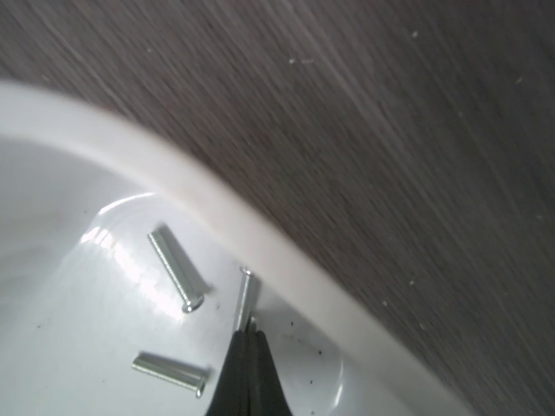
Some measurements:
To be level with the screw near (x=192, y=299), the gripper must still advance 0.5cm.
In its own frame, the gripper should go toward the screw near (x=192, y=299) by 2.5cm to the left and 1.7cm up.
